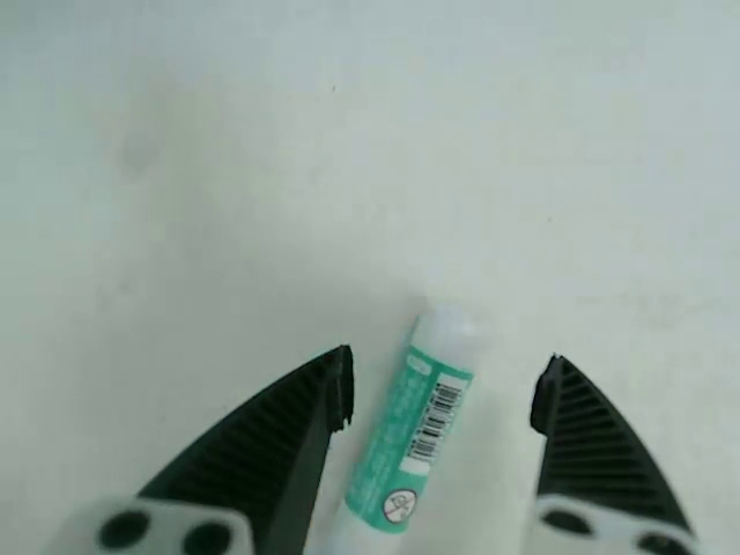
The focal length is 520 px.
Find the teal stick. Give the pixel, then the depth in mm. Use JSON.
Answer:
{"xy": [413, 446], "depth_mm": 145}

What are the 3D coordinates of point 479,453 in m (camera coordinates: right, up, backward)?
(0.029, -0.053, -0.156)

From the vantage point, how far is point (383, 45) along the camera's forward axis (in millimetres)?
165

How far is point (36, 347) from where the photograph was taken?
196 mm

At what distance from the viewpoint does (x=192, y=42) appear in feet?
0.595

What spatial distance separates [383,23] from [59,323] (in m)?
0.157

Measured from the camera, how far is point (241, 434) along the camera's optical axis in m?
0.099

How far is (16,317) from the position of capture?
19.8 cm

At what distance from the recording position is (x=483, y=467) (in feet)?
0.512

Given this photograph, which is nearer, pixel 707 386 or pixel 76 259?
pixel 707 386

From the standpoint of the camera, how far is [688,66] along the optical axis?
14.4 centimetres

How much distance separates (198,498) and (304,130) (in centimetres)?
12.2

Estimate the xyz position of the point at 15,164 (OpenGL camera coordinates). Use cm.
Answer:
(-14.0, 4.3, -19.9)

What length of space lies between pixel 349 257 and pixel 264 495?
3.64 inches

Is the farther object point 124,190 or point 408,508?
point 124,190

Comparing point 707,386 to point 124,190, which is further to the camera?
point 124,190

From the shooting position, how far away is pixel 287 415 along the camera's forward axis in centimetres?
10.7

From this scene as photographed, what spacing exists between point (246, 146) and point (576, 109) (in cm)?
10.5
